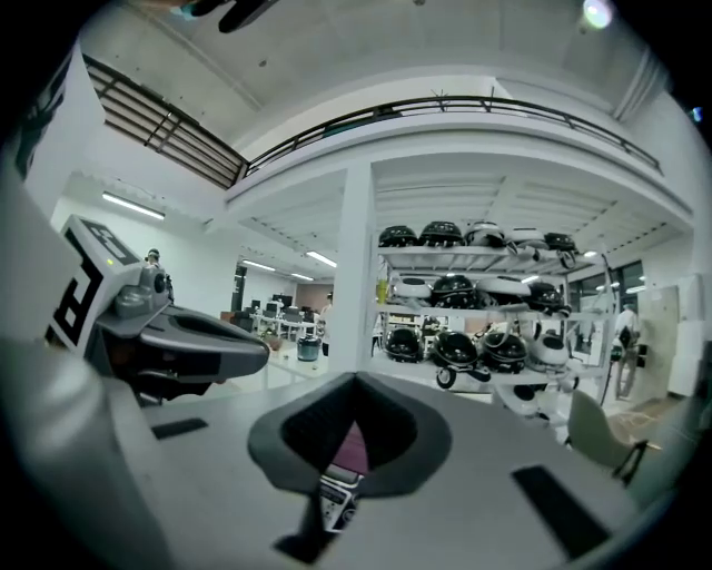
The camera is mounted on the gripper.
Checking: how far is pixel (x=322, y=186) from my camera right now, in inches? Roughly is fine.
63 in
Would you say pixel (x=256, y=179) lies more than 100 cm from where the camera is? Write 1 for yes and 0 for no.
1
